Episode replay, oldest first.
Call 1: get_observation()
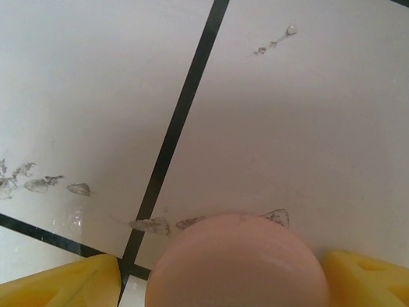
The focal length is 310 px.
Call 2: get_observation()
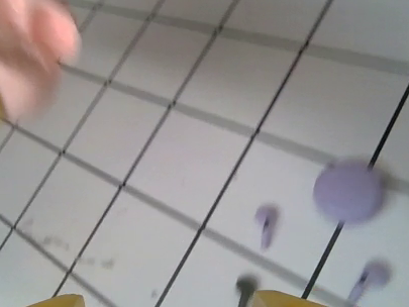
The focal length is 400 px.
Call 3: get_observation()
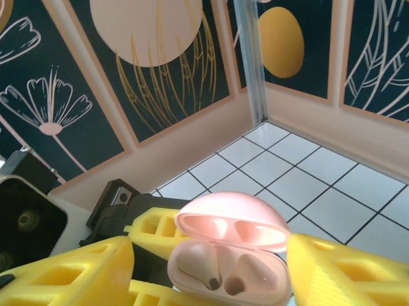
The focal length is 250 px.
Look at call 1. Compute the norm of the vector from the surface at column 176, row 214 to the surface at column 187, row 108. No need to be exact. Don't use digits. three centimetres
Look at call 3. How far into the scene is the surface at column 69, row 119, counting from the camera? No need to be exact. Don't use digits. fifty-six centimetres
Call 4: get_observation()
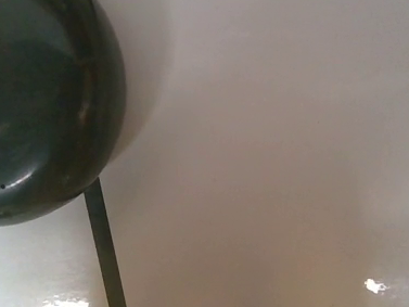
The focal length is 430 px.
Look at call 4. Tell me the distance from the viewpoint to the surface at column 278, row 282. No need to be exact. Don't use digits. nine centimetres
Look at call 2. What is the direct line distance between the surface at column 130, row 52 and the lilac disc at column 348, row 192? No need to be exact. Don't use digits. thirty centimetres
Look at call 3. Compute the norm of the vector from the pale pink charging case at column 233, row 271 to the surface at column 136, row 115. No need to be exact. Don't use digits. fifty-nine centimetres
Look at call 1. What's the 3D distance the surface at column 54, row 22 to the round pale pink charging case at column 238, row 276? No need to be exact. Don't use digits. eight centimetres
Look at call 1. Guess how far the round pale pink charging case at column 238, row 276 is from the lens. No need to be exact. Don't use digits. seven centimetres
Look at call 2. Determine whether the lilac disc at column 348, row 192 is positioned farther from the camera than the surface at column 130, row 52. no
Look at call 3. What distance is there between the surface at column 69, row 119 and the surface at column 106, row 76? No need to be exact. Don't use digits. thirteen centimetres
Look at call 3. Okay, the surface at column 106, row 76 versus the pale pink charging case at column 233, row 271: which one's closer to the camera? the pale pink charging case at column 233, row 271
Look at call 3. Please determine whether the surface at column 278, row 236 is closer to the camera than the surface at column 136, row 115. yes
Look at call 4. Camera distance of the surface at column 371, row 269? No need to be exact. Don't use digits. eight centimetres
